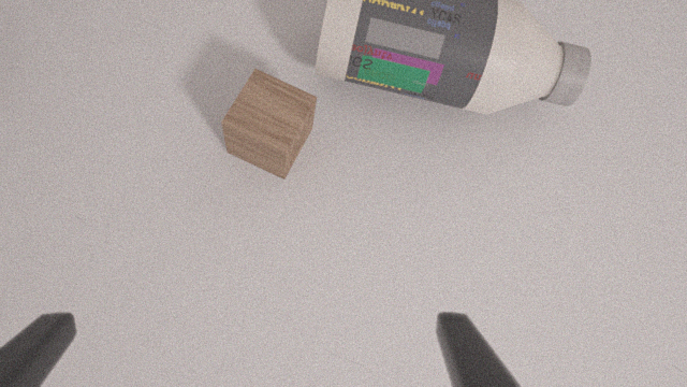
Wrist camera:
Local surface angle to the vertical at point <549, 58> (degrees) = 54
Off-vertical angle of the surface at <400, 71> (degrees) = 17
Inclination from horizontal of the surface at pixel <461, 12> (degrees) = 5
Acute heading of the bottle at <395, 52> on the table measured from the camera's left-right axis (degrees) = 11
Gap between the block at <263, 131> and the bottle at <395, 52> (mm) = 18
